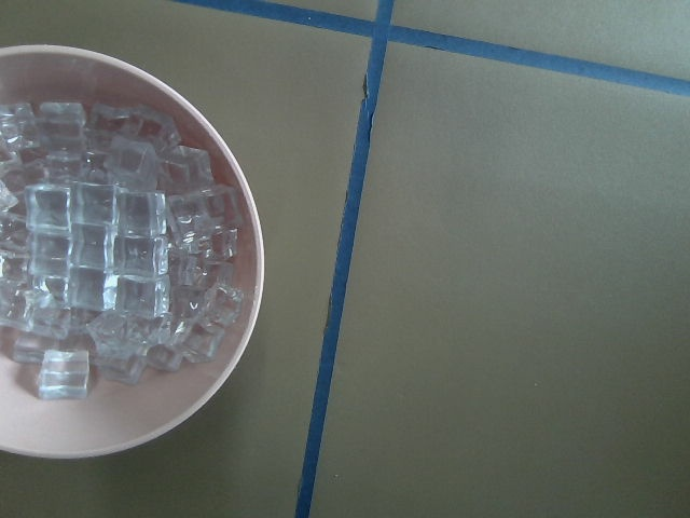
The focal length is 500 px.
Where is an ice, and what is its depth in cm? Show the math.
Pixel: (63, 378)
Edges: (39, 374), (88, 374)
Apparent span = 88 - 39 = 49 px
Real span ~ 2.7 cm
Distance = focal length * real span / apparent span = 500 * 2.7 / 49 = 27.6 cm
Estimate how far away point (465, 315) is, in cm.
35.2
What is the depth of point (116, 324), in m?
0.290
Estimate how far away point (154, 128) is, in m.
0.282
